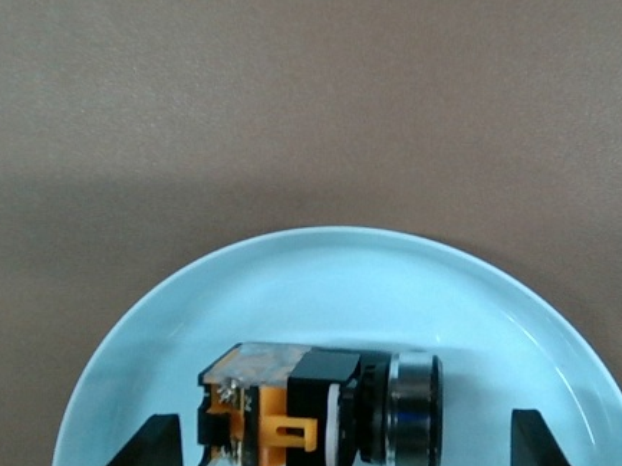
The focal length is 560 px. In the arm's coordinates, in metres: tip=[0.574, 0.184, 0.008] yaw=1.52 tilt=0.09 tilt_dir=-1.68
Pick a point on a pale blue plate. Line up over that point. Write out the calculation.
Pale blue plate: at (124, 364)
Spot straight below the gripper: (350, 422)
Error right in the picture ≈ -0.075 m
Error up in the picture ≈ 0.013 m
Picture right, in the arm's axes = (cos(yaw), sin(yaw)) = (cos(1.52), sin(1.52)) = (0.051, 0.999)
Picture up, in the arm's axes = (-sin(yaw), cos(yaw)) = (-0.999, 0.051)
Move = error right × picture right + error up × picture up = -0.075 × (0.051, 0.999) + 0.013 × (-0.999, 0.051) = (-0.017, -0.074) m
Target = tip + move = (0.574, 0.184) + (-0.017, -0.074) = (0.557, 0.110) m
Length of the move = √((-0.017)² + (-0.074)²) = 0.076 m
Already lined up (within 0.02 m)? 0.076 ≥ 0.02, so no
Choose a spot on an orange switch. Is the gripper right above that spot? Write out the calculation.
Orange switch: at (321, 432)
Spot straight below the gripper: (350, 422)
Error right in the picture ≈ -0.005 m
Error up in the picture ≈ 0.005 m
Picture right, in the arm's axes = (cos(yaw), sin(yaw)) = (cos(1.52), sin(1.52)) = (0.051, 0.999)
Picture up, in the arm's axes = (-sin(yaw), cos(yaw)) = (-0.999, 0.051)
Move = error right × picture right + error up × picture up = -0.005 × (0.051, 0.999) + 0.005 × (-0.999, 0.051) = (-0.005, -0.005) m
Target = tip + move = (0.574, 0.184) + (-0.005, -0.005) = (0.569, 0.179) m
Length of the move = √((-0.005)² + (-0.005)²) = 0.007 m
Lined up (within 0.02 m)? 0.007 < 0.02, so yes
